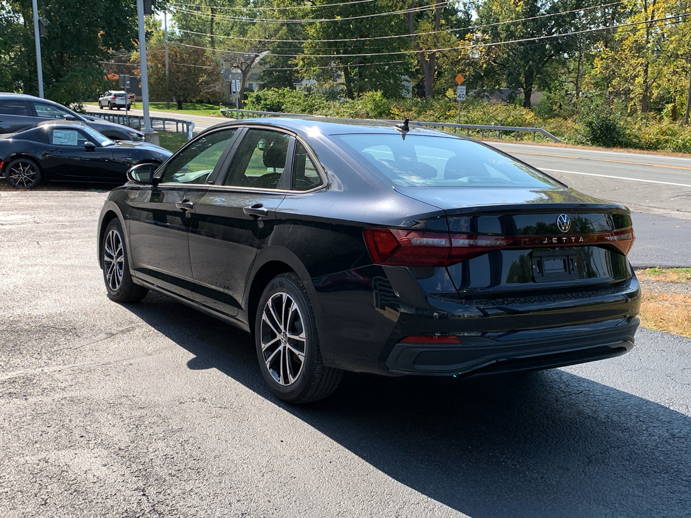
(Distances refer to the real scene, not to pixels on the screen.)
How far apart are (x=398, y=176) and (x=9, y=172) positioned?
43.7 feet

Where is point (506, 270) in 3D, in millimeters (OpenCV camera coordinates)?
(817, 60, 3764)

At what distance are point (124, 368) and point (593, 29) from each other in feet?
212

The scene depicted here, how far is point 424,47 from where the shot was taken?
6813cm

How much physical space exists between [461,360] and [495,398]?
1.14 metres

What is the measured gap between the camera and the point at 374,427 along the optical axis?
4.20m

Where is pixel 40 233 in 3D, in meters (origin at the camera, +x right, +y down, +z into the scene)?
(-4.11, -0.34, 10.39)

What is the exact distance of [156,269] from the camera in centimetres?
596

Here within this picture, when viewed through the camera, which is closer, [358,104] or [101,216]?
[101,216]

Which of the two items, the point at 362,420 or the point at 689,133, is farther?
the point at 689,133

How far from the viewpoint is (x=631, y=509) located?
324cm

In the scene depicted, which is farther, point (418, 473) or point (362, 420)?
point (362, 420)

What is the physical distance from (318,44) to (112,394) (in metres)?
65.5

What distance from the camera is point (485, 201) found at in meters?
3.84

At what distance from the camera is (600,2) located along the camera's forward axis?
2480 inches

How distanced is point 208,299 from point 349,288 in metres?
1.68

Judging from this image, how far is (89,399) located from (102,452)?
0.79 metres

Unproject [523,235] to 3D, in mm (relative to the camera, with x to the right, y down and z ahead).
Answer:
(907, -119, 3784)

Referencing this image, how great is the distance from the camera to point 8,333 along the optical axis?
586cm

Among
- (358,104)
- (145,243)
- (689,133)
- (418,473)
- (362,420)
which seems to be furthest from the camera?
(358,104)

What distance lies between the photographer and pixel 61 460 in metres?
3.72

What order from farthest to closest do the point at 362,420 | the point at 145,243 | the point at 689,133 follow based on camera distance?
the point at 689,133
the point at 145,243
the point at 362,420

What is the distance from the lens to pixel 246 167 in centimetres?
509
